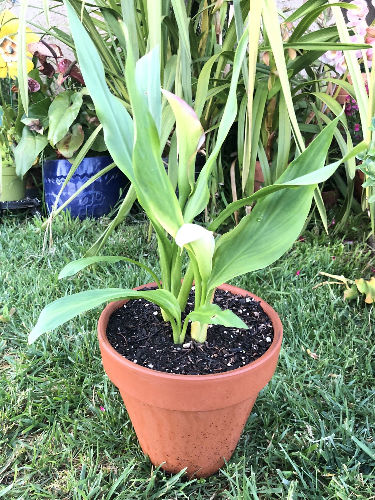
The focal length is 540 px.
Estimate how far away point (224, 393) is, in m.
0.56
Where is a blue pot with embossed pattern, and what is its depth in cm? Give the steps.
Location: (91, 194)
Opposite edges: (43, 182), (126, 190)
Size in pixels = √((126 − 43)² + (190 − 182)²) = 83 px
Actual size ≈ 20.0 cm
Distance = focal length × actual size ÷ size in pixels = 540 × 20.0 ÷ 83 = 130.1 cm
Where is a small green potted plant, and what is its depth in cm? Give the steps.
Location: (172, 309)
Opposite edges: (158, 47), (197, 474)
Size in pixels = √((197 − 158)² + (474 − 47)²) = 429 px
Actual size ≈ 45.8 cm
Distance = focal length × actual size ÷ size in pixels = 540 × 45.8 ÷ 429 = 57.7 cm
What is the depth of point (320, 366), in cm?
80.1
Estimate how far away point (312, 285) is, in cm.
100.2
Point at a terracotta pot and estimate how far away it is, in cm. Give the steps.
Location: (189, 402)
Opposite edges: (126, 405), (255, 399)
Size in pixels = √((255 − 126)² + (405 − 399)²) = 129 px
Actual size ≈ 14.2 cm
Distance = focal length × actual size ÷ size in pixels = 540 × 14.2 ÷ 129 = 59.4 cm
